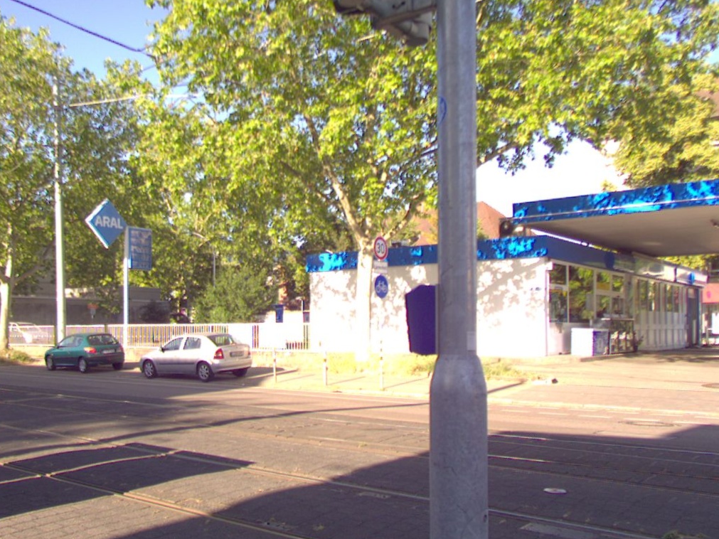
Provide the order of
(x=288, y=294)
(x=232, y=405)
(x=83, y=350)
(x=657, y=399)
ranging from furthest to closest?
(x=288, y=294) > (x=83, y=350) > (x=657, y=399) > (x=232, y=405)

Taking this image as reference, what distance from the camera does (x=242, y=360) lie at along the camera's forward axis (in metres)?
21.2

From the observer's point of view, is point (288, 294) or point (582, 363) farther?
point (288, 294)

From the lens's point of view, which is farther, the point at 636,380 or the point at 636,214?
the point at 636,214

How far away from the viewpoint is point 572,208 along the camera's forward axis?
23.2 meters

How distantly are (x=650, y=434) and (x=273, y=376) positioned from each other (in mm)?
14007

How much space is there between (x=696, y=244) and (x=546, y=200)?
11425 millimetres

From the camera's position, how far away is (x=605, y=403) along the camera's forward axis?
586 inches

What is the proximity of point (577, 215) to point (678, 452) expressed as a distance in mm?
15937

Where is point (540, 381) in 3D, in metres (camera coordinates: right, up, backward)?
(4.40, -2.70, -18.06)

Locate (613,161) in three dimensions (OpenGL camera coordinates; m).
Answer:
(18.47, 7.58, -55.92)

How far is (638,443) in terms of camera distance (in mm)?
8638

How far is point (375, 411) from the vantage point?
481 inches

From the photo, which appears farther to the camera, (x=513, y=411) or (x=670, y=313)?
(x=670, y=313)

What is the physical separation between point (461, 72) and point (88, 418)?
9.89 meters

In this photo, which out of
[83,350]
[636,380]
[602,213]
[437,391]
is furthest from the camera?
[83,350]

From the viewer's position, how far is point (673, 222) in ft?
82.5

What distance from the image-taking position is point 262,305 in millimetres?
33773

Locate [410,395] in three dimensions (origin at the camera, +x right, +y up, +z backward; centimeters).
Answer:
(117, -289, -1687)

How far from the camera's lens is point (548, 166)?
21.7m

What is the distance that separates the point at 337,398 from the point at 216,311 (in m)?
19.0

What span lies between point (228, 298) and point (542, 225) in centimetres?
1478

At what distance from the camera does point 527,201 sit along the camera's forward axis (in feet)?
78.4
